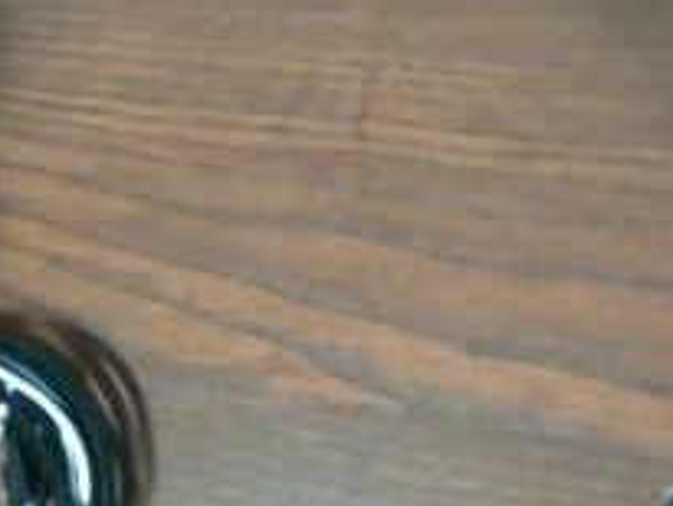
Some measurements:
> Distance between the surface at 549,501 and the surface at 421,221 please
3.5 inches.
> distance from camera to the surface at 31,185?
14.9 inches.
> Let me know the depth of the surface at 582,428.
12.5 inches.
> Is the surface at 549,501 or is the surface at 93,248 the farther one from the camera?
The surface at 93,248.
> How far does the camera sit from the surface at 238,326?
13.7 inches.
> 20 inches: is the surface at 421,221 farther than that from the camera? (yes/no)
No.
